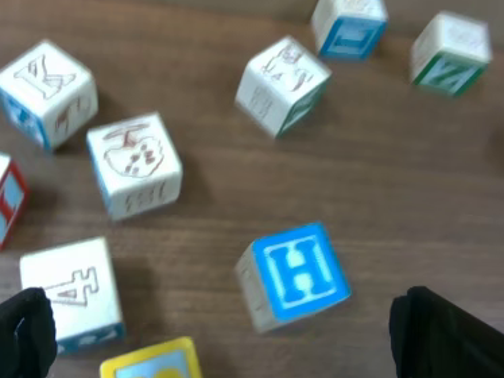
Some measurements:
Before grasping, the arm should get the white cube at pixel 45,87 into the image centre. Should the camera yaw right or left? left
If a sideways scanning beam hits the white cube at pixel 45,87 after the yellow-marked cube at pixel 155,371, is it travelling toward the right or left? left
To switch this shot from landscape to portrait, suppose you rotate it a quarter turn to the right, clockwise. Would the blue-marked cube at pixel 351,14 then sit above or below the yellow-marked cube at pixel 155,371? below
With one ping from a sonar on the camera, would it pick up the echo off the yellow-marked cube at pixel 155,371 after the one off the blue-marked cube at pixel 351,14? no
